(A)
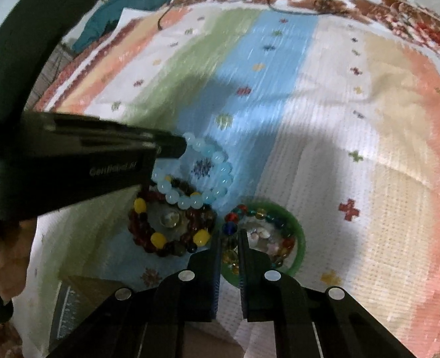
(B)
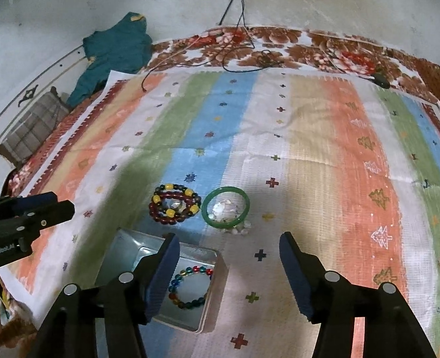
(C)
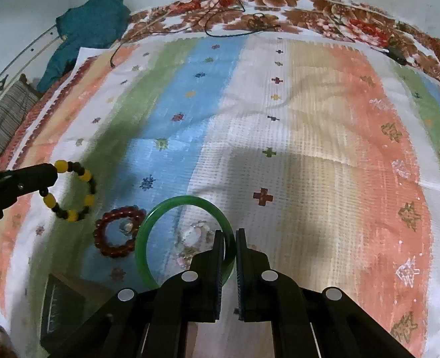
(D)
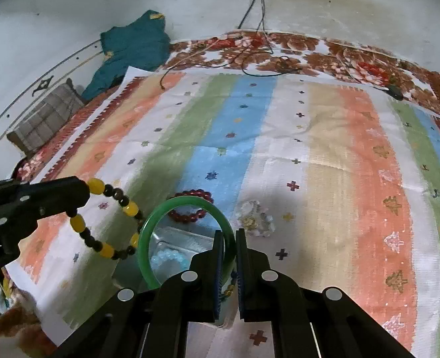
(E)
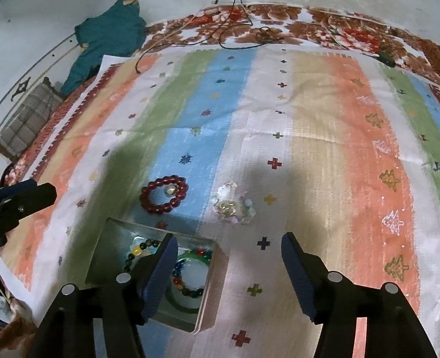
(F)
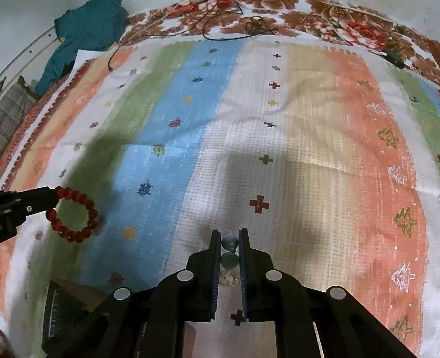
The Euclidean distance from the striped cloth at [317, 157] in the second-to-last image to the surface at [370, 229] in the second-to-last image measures 13.2 cm.
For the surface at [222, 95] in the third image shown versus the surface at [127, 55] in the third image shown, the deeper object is the surface at [127, 55] in the third image shown.
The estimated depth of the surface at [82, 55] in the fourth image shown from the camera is 79.3 cm.
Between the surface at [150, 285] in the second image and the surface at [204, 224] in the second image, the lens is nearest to the surface at [150, 285] in the second image.
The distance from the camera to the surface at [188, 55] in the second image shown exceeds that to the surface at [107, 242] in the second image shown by 46.7 cm.
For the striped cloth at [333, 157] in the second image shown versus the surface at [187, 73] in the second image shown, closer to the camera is the striped cloth at [333, 157] in the second image shown.
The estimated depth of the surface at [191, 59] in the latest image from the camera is 41.0 cm.
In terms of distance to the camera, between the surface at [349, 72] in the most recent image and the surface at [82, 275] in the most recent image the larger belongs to the surface at [349, 72] in the most recent image.
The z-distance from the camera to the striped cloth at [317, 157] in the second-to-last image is 28.1 cm.
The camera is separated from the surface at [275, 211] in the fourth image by 29.6 cm.
